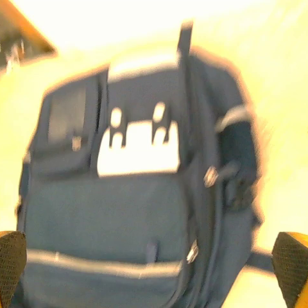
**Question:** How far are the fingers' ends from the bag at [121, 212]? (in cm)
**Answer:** 21.3 cm.

